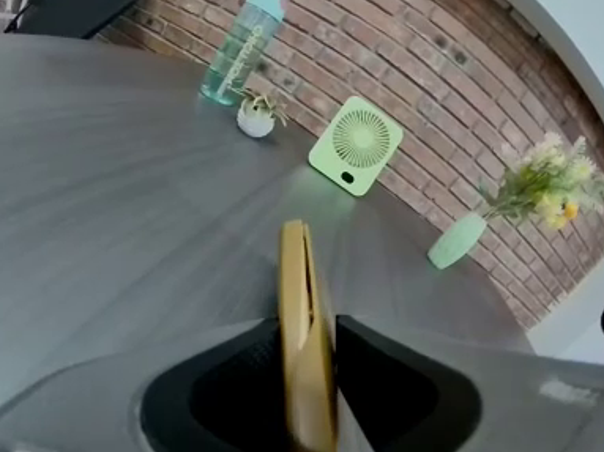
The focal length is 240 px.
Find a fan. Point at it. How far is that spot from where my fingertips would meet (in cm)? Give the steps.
Where the fingertips would meet: at (331, 310), depth ≈ 11.0 cm
Fan: at (355, 144), depth ≈ 45.1 cm
Forward = object depth − fingertip depth = 45.1 − 11.0 = 34.1 cm
Right of the fingertips ≈ 7.1 cm
Down from the fingertips ≈ -16.5 cm
Total distance = √(forward² + right² + down²) = √(34.1² + 7.1² + (-16.5)²) = 38.5 cm
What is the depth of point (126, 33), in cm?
68.4
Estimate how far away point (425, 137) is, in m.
0.656
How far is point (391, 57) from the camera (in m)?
0.598
